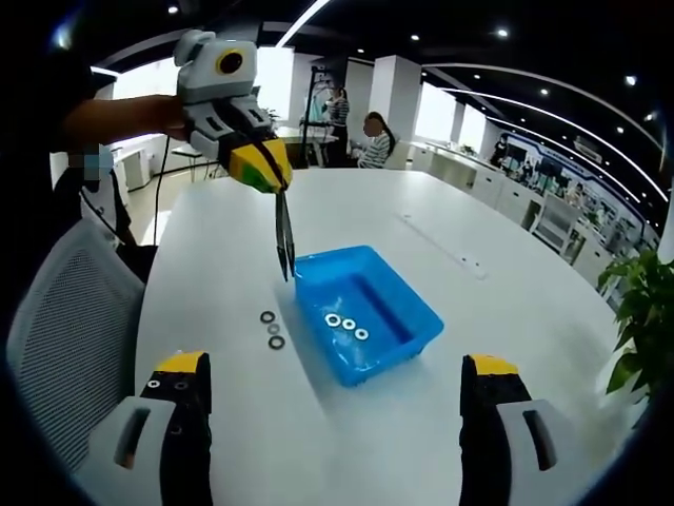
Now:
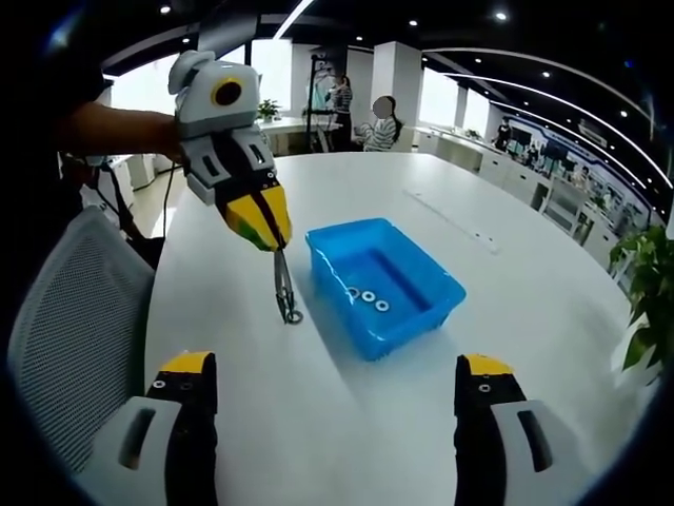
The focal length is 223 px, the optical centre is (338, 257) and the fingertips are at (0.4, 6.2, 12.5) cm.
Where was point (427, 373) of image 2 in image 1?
[402, 400]
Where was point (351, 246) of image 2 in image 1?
[334, 272]
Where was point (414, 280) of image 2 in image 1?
[395, 309]
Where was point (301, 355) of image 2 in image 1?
[282, 379]
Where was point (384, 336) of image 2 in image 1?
[361, 366]
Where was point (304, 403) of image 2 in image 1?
[284, 423]
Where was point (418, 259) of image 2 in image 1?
[400, 289]
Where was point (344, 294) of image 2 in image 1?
[325, 322]
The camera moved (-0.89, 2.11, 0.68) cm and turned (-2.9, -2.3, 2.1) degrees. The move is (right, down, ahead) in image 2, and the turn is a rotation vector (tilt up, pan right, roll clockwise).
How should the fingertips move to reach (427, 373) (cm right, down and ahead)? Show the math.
Same point in image 1: (402, 400)
Lens distortion: too large to triangulate
Depth by eye ≈ 18.8 cm
Right of the camera ≈ 8.8 cm
Down from the camera ≈ 11.5 cm
From the fingertips = (right, down, depth) - fingertips = (8.8, 11.5, 18.8) - (0.4, 6.2, 12.5) = (8.4, 5.3, 6.3) cm
Between the fingers? no
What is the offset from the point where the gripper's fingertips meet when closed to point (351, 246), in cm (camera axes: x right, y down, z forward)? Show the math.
Same point in image 1: (334, 272)
Lens distortion: small
Corrected for the turn = (334, 272) rotated by (2.9, 2.3, -2.1) degrees = (343, 261)
Shift in y = 261 - 246 = 15 px
Pixels from centre = 261 - 257 = 4 px
Depth = (focal length · move down - pixels from centre · move ahead) / shift = (223 · 2.11 - 4 · 0.68) / 15 = (470.53 - 2.72) / 15 = 467.81 / 15 = 31.2 cm
Right of the camera = (x - centre x) · depth / focal length = (351 - 338) · 31.2 / 223 = 1.8 cm
Down from the camera = (y - centre y) · depth / focal length = (246 - 257) · 31.2 / 223 = -1.5 cm
From the fingertips = (right, down, depth) - fingertips = (1.8, -1.5, 31.2) - (0.4, 6.2, 12.5) = (1.4, -7.7, 18.7) cm
Between the fingers? no
